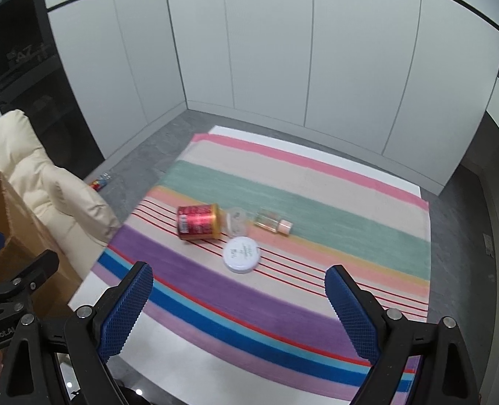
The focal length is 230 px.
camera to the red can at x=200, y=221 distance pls Maybe 0.334 meters.
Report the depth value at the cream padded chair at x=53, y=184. Maybe 0.390 meters.
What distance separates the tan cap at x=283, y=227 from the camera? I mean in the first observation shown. Around 0.367 meters.
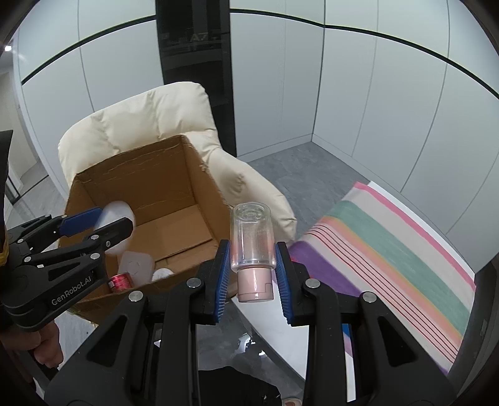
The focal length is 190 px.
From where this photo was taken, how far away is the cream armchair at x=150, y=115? Roughly 0.494 meters from the viewpoint.
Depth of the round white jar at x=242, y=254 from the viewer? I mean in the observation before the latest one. The round white jar at x=242, y=254 sits about 0.339 meters away.
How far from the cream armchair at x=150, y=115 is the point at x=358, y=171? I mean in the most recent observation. The distance is about 1.436 meters.
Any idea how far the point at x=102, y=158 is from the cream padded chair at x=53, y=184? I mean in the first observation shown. approx 0.880 meters
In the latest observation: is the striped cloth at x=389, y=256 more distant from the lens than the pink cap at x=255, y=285 Yes
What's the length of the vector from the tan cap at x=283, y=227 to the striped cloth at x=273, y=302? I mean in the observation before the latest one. About 0.122 meters apart.
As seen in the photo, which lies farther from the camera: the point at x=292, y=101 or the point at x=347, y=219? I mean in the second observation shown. The point at x=292, y=101 is farther.
